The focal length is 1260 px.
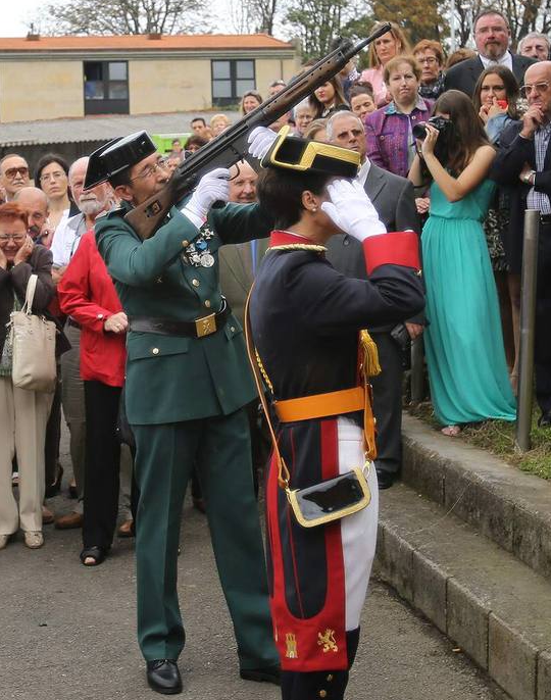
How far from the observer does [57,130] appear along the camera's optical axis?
154ft

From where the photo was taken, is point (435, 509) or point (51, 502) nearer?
point (435, 509)

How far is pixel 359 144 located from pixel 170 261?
2677mm

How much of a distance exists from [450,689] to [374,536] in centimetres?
139

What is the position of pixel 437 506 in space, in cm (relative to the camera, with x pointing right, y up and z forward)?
(86, -83, 667)

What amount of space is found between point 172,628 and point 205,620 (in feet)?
2.24

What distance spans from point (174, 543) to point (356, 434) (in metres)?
1.72

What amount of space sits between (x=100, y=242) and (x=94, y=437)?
2335 millimetres

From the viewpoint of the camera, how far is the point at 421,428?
7602mm

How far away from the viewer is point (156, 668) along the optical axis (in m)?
5.10

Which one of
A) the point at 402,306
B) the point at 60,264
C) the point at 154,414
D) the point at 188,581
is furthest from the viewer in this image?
the point at 60,264

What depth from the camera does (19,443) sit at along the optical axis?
7.68 metres

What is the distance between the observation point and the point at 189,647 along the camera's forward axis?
218 inches

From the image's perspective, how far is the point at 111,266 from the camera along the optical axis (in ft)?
16.7

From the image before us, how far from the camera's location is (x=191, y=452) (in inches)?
207

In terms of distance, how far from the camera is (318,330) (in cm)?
366

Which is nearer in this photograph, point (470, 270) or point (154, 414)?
point (154, 414)

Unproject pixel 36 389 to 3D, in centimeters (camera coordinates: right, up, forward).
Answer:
(-143, -24, 755)

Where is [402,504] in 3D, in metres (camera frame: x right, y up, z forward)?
(0.68, -0.83, 6.78)

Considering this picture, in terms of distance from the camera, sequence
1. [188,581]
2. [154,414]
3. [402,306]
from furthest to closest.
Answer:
[188,581] > [154,414] > [402,306]

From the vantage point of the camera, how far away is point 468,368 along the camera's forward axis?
290 inches

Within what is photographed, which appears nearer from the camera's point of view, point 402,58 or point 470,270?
point 470,270

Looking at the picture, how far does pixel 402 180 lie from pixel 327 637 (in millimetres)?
4097
